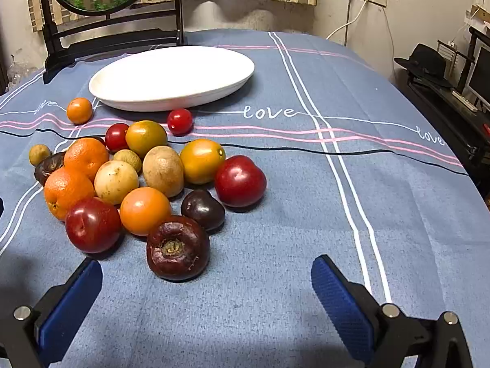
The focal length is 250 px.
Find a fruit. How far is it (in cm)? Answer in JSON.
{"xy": [178, 245], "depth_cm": 15.1}
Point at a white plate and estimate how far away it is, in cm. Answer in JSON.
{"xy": [185, 76], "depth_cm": 38.9}
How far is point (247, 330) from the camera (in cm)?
13.0
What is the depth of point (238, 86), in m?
0.302
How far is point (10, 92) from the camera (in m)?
0.444
